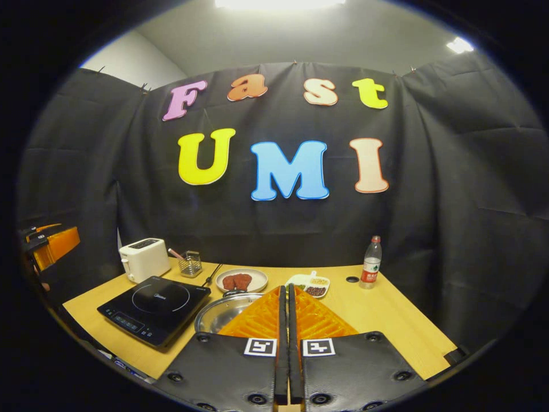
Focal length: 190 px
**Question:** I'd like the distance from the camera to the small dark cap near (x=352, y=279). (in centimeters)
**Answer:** I'd estimate 65.2 cm.

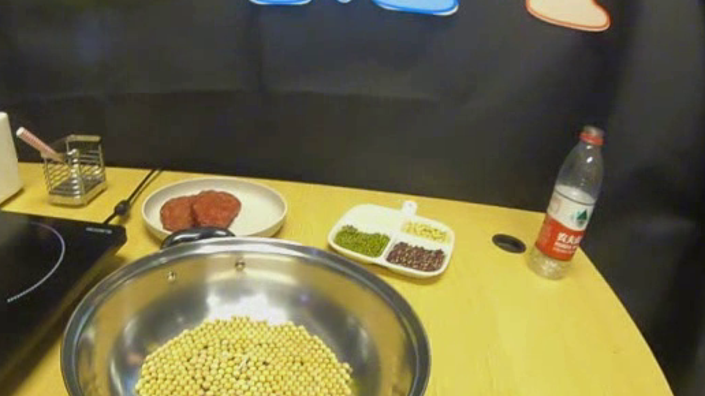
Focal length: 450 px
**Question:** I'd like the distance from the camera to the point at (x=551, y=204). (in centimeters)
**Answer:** I'd estimate 57.4 cm.

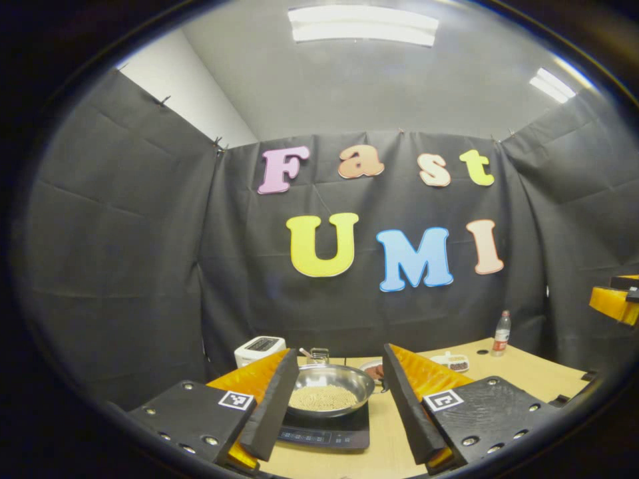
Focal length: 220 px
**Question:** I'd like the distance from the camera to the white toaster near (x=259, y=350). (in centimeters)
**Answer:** I'd estimate 64.1 cm.

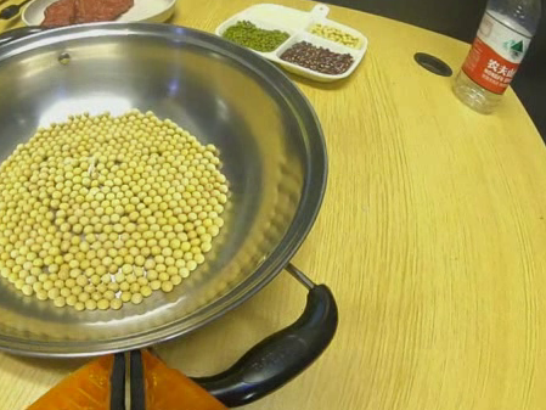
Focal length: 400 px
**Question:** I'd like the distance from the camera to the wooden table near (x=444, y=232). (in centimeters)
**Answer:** I'd estimate 28.8 cm.

